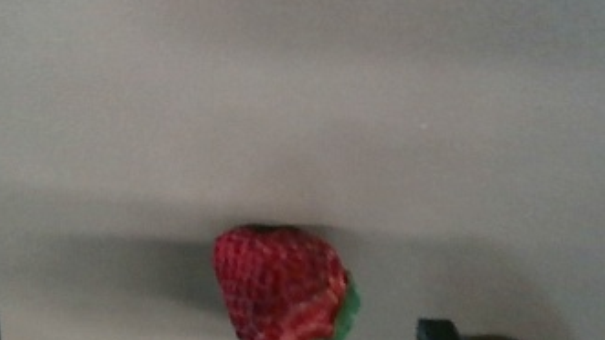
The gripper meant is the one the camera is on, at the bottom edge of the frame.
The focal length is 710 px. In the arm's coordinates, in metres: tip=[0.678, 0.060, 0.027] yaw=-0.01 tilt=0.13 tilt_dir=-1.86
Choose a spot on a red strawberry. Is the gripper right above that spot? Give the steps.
Red strawberry: pixel (291, 300)
Where the gripper would land: (219, 310)
Error right in the image ≈ 0.017 m
Error up in the image ≈ 0.007 m
Image right, in the arm's axes = (cos(yaw), sin(yaw)) = (cos(-0.01), sin(-0.01)) = (1.000, -0.010)
Image up, in the arm's axes = (-sin(yaw), cos(yaw)) = (0.010, 1.000)
Move = error right * image right + error up * image up = 0.017 * (1.000, -0.010) + 0.007 * (0.010, 1.000) = (0.017, 0.007) m
Target = tip + move = (0.678, 0.060) + (0.017, 0.007) = (0.695, 0.067) m
Length of the move = sqrt(0.017^2 + 0.007^2) = 0.018 m
Lined up (within 0.02 m)? 0.018 < 0.02, so yes
